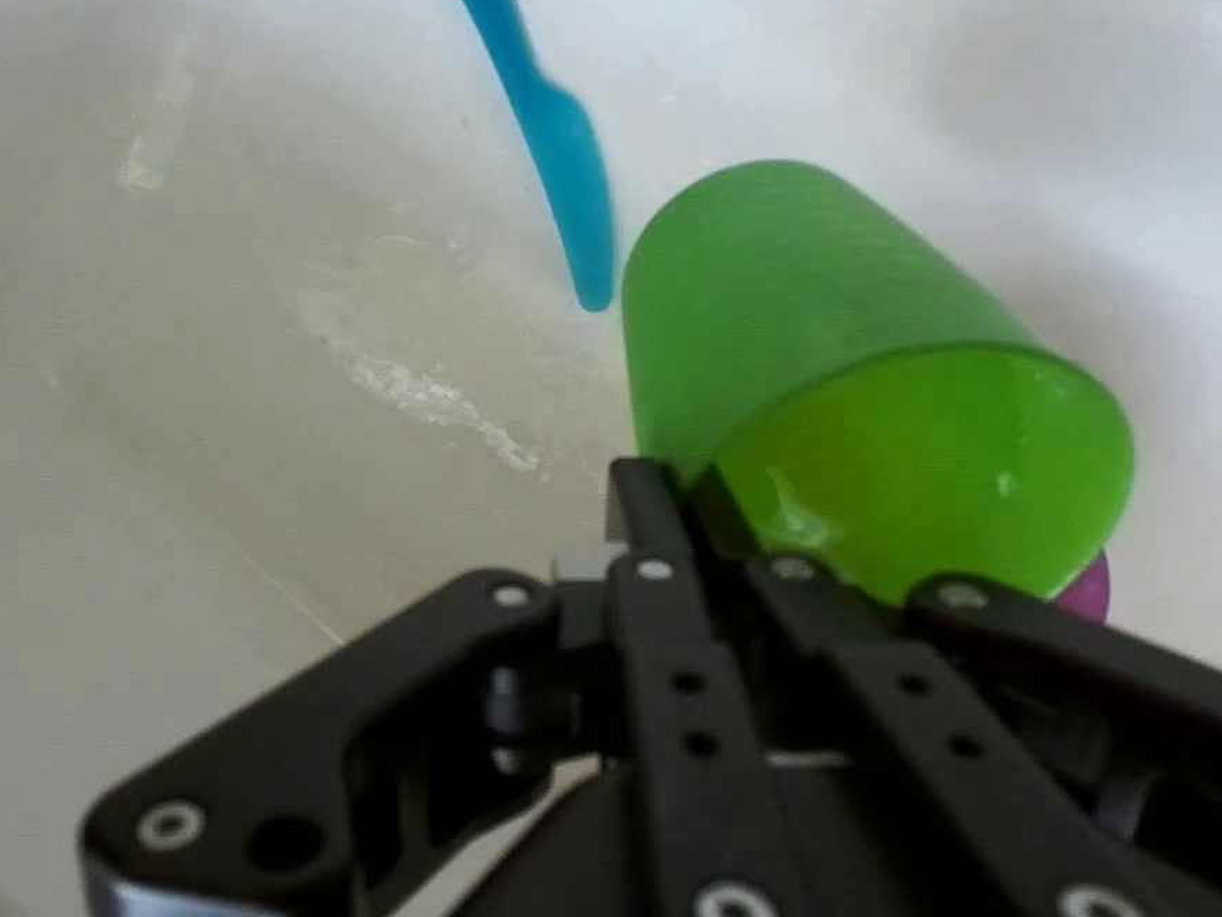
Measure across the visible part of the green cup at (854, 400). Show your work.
Real size ≈ 9.7 cm
Edge pixels: (640, 237), (1078, 571)
Apparent size = √((1078 − 640)² + (571 − 237)²) = 551 px
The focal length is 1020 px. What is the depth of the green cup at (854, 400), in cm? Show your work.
Depth = focal length × real size / apparent size = 1020 × 9.7 / 551 = 18.0 cm
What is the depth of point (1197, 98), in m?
0.286
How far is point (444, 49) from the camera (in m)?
0.357
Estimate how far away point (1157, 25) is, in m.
0.285
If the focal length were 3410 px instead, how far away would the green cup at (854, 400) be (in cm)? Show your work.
Depth = focal length × real size / apparent size = 3410 × 9.7 / 551 = 60.0 cm
